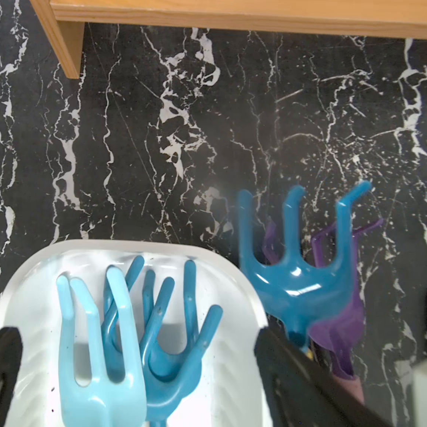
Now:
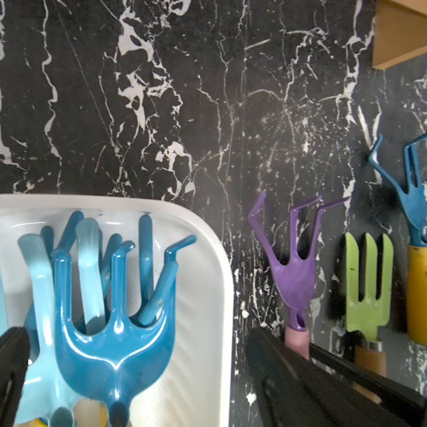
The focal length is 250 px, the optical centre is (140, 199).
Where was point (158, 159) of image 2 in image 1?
[196, 202]
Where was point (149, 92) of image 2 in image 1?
[186, 148]
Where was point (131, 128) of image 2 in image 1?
[171, 178]
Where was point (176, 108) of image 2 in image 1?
[211, 158]
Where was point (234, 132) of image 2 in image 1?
[271, 175]
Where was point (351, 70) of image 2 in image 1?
[411, 102]
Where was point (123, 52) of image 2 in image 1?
[163, 120]
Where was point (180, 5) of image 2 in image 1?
[210, 78]
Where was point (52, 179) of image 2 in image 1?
[108, 221]
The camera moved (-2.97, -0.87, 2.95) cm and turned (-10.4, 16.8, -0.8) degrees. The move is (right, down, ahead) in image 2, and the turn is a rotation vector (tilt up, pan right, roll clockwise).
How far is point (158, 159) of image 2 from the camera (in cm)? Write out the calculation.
Match in image 1: (196, 202)
Lens distortion: small
Without the rotation = (196, 202) rotated by (10.4, -16.8, 0.8) degrees = (122, 157)
Parallax in x = 122 - 158 = -36 px
Pixels from centre = 122 - 140 = -18 px
Depth = (focal length * move right - pixels from centre * move ahead) / parallax = (250 * (-2.97) - (-18) * 2.95) / (-36) = (-742.5 - (-53.1)) / (-36) = -689.4 / (-36) = 19.1 cm
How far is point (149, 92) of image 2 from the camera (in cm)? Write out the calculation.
Match in image 1: (186, 148)
Lens distortion: small, but non-square pixels can throw off triangulation
Estimated depth ~ 18.6 cm
